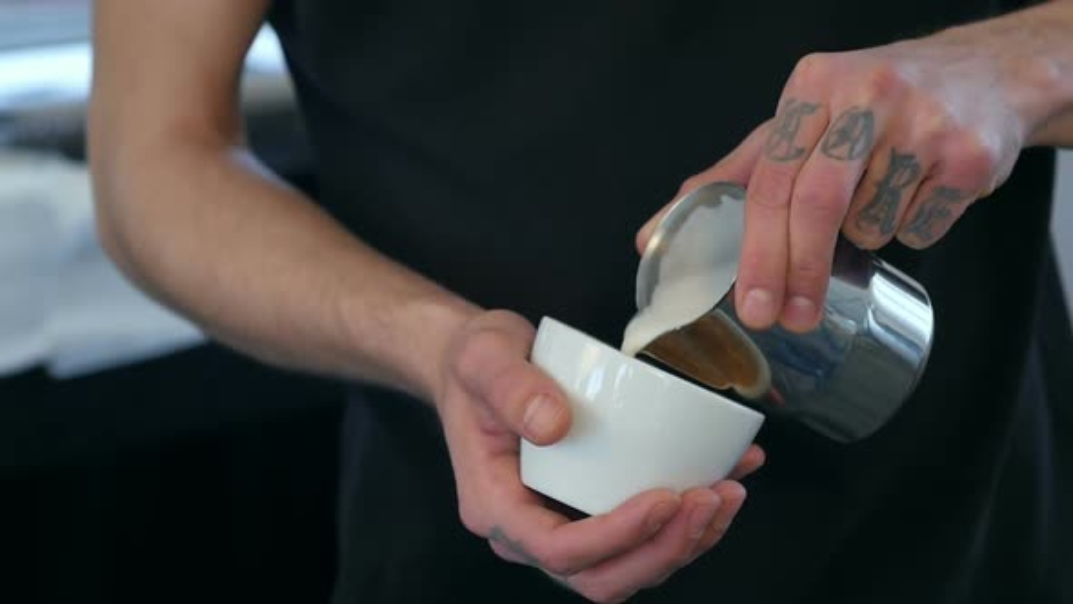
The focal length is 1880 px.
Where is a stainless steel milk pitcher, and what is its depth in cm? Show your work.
Pixel: (786, 361)
Opposite edges: (641, 266), (917, 379)
Size in the image = √((917 - 641)² + (379 - 266)²) = 298 px
Real size ≈ 11.8 cm
Depth = focal length · real size / size in the image = 1880 · 11.8 / 298 = 74.4 cm
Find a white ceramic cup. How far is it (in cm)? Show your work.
Pixel: (628, 426)
Opposite edges: (533, 362), (744, 452)
Size in the image = √((744 - 533)² + (452 - 362)²) = 229 px
Real size ≈ 8.6 cm
Depth = focal length · real size / size in the image = 1880 · 8.6 / 229 = 70.6 cm
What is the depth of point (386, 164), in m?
0.91
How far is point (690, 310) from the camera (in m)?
0.72
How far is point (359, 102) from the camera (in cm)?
91.0
